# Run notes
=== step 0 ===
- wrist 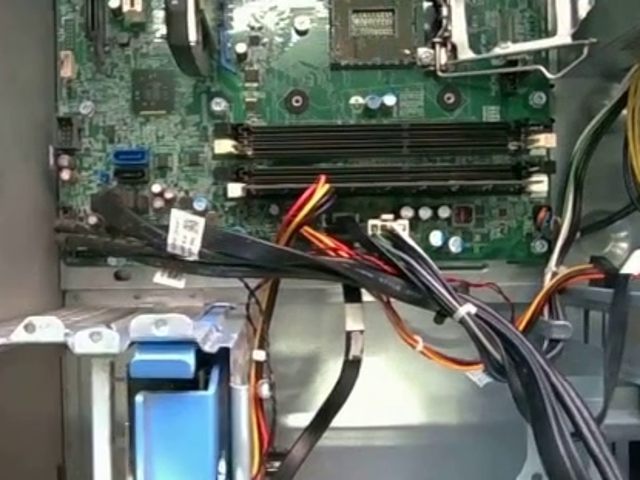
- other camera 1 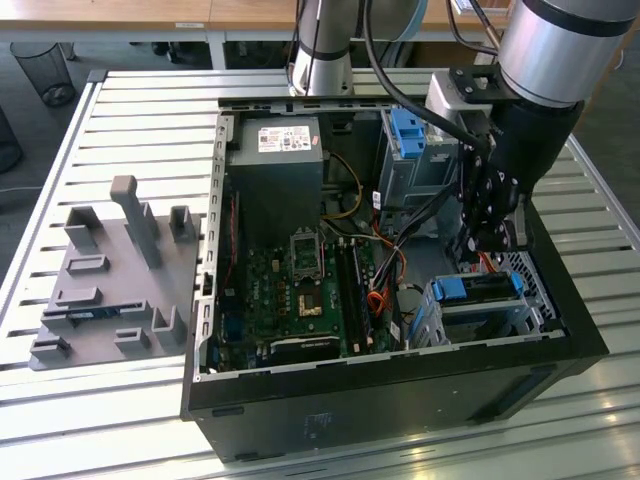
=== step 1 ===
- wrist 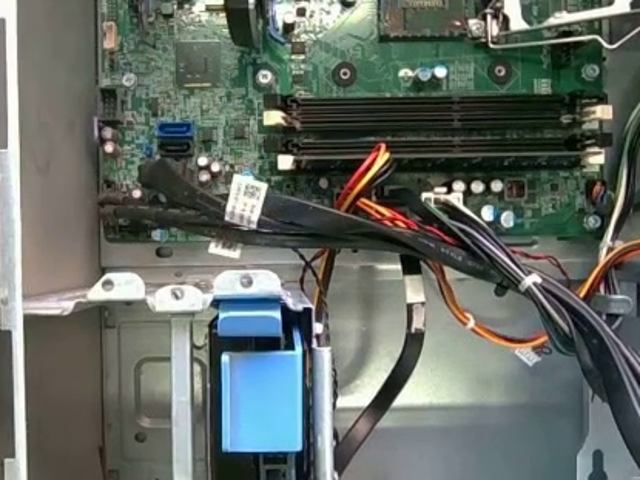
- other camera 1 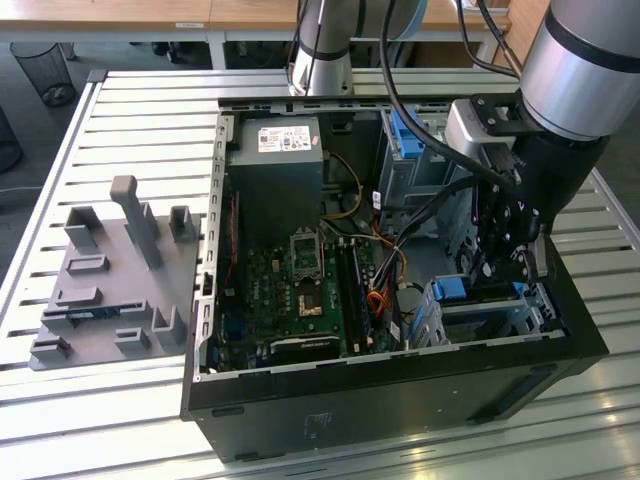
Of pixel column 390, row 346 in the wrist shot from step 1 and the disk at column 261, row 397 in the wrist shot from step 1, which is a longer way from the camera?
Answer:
Pixel column 390, row 346 in the wrist shot from step 1 is deeper.
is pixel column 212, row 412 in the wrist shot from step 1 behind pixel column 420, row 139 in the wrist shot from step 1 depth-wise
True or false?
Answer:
False.
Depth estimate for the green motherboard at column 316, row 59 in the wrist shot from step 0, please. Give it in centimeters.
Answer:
Somewhere near 30.7 centimetres.
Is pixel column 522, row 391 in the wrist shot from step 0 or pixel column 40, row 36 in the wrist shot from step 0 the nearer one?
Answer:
Should be pixel column 522, row 391 in the wrist shot from step 0.
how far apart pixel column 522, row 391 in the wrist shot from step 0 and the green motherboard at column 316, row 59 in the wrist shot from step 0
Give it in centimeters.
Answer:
That's roughly 18.0 centimetres.
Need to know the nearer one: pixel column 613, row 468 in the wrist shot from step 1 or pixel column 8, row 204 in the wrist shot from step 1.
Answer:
Going with pixel column 8, row 204 in the wrist shot from step 1.
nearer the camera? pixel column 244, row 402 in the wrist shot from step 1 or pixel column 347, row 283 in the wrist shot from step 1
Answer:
The closer one is pixel column 244, row 402 in the wrist shot from step 1.
